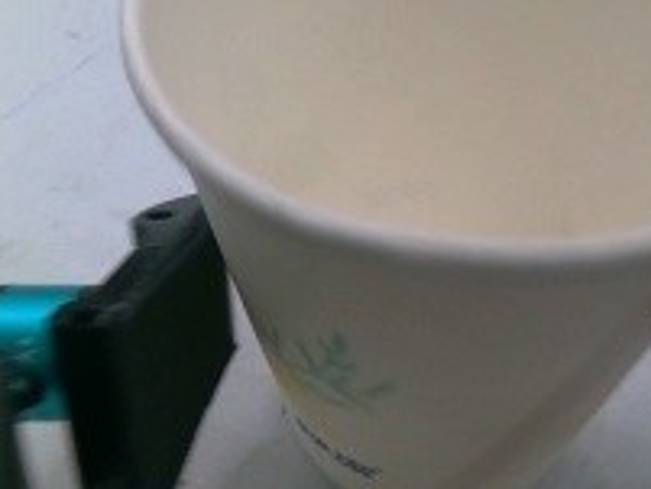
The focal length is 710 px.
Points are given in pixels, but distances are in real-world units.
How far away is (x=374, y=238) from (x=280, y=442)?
8.8 cm

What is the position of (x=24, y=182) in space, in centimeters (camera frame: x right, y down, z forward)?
(-6.9, -1.4, 17.0)

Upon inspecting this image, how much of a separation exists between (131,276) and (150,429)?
0.054 ft

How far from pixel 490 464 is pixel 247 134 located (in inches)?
1.98

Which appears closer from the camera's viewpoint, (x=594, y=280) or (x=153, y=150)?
(x=594, y=280)

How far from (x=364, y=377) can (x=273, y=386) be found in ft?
0.233

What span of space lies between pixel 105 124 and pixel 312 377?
13.0 centimetres

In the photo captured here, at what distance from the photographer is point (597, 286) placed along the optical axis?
0.047 metres

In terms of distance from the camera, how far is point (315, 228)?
4.7cm

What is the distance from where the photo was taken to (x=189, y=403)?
0.283ft

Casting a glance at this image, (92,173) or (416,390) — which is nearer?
(416,390)

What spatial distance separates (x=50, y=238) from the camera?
0.158 m

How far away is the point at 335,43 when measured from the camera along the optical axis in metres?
0.090

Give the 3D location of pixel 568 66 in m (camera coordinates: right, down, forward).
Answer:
(0.031, -0.023, 0.087)

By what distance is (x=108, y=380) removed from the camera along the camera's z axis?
0.238 ft

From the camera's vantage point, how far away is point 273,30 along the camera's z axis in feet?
0.275

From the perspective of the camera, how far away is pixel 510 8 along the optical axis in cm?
9.3

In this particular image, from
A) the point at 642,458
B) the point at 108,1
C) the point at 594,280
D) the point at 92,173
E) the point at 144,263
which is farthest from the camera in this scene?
the point at 108,1

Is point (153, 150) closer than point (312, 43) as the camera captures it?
No

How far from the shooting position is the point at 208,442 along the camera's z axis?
0.412 ft

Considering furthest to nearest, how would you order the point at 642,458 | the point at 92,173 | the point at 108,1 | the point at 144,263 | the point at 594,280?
the point at 108,1
the point at 92,173
the point at 642,458
the point at 144,263
the point at 594,280

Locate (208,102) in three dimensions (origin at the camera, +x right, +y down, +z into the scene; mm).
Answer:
(-12, -15, 75)

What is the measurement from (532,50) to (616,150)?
0.68 inches
